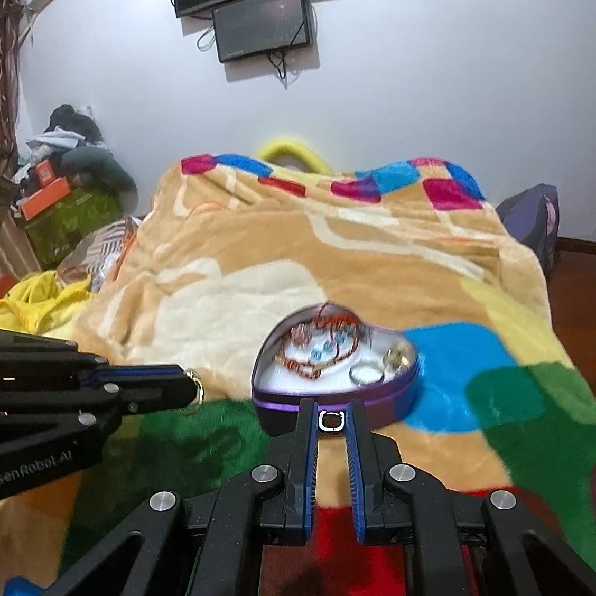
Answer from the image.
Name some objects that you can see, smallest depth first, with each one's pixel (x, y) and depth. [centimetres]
- heart-shaped box: [324, 354], 21.7 cm
- red beaded bracelet: [300, 334], 22.9 cm
- dark backpack: [531, 216], 106.8 cm

